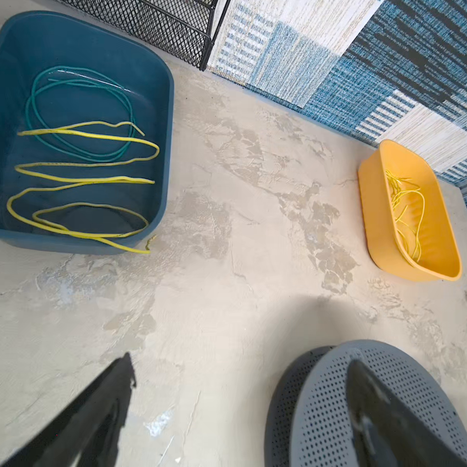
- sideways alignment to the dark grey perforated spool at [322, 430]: 7.8 cm to the right
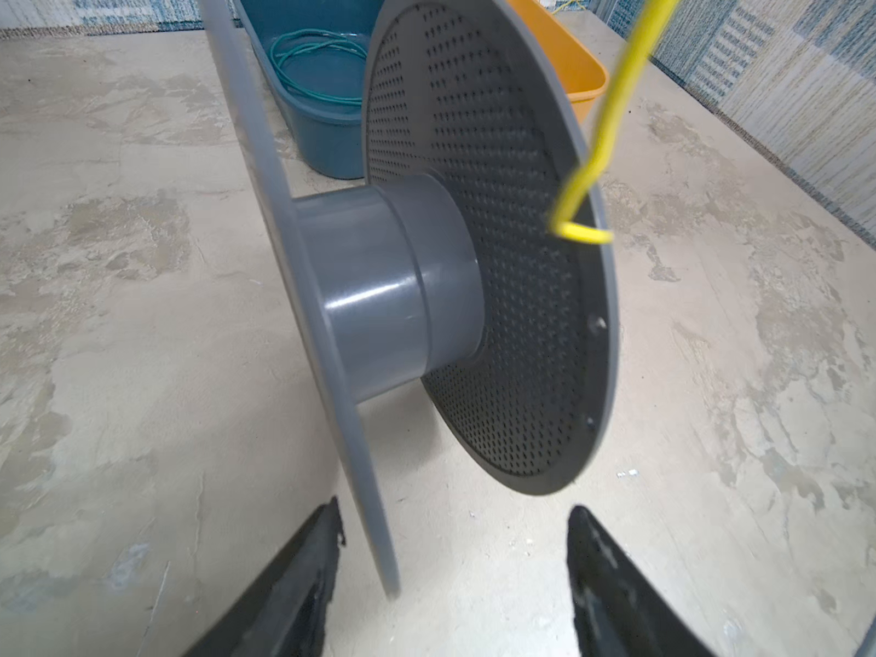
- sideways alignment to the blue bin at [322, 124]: 9.4 cm to the left
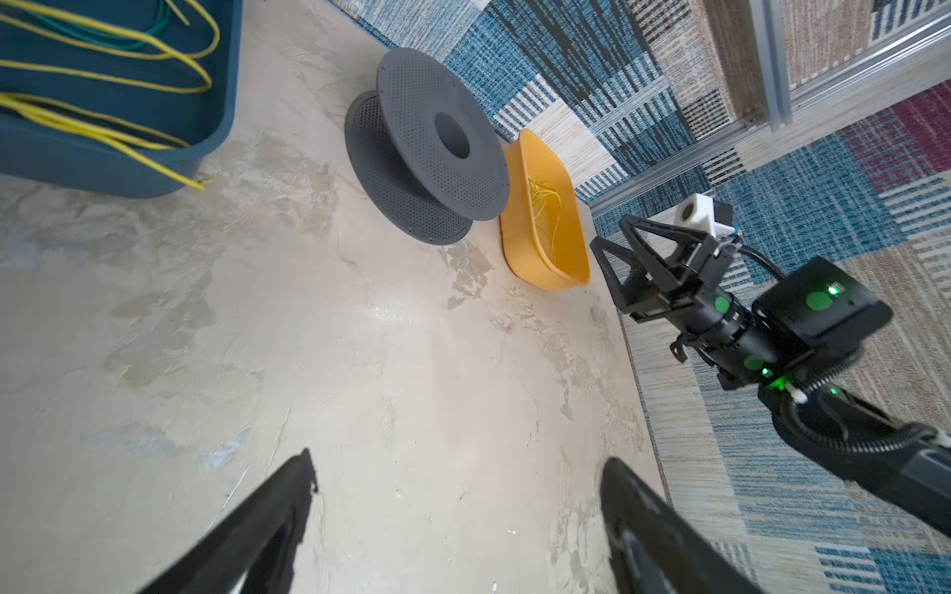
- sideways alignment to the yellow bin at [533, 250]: 11.1 cm to the right
